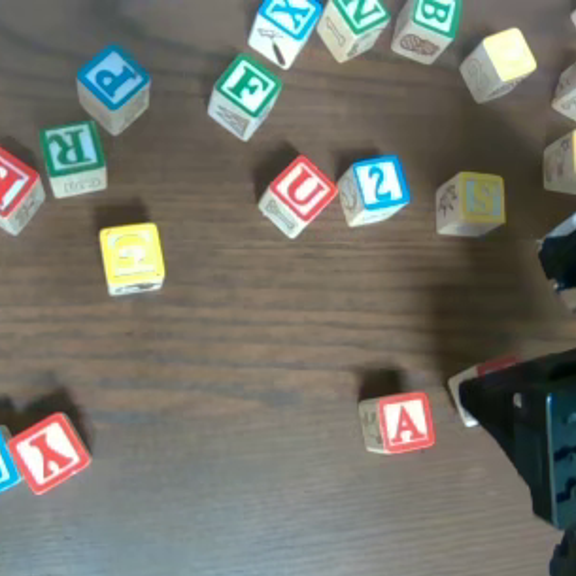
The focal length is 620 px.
If the arm slides the yellow cube near (133,254) to the left in the image, does that move it toward or away from the plain cream wooden cube near (501,63)?
Answer: away from
With scissors working down from the picture's top, which of the yellow cube near (133,254) or the plain cream wooden cube near (501,63) do they reach first?
Answer: the plain cream wooden cube
If the plain cream wooden cube near (501,63) and the yellow cube near (133,254) were accidentally swapped, on which side of the yellow cube near (133,254) would the plain cream wooden cube near (501,63) then be, right or left?
Answer: left
